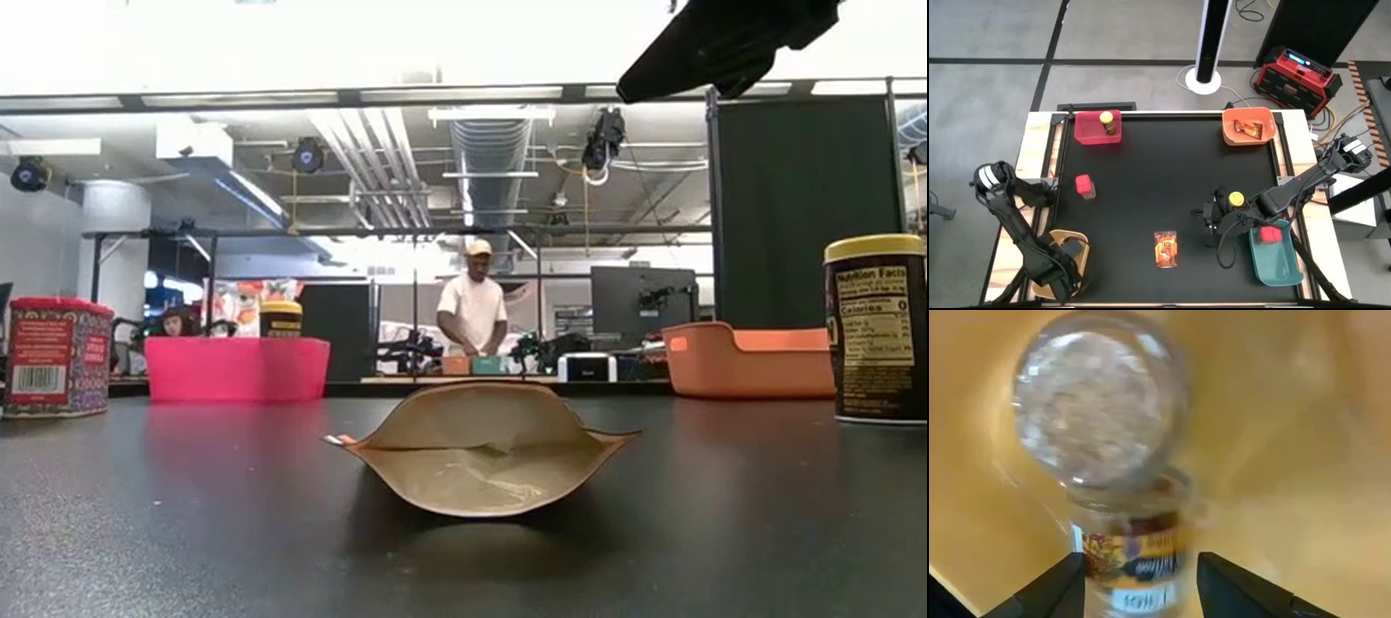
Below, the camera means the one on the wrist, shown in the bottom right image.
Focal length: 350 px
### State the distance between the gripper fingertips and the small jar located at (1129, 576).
about 0.5cm

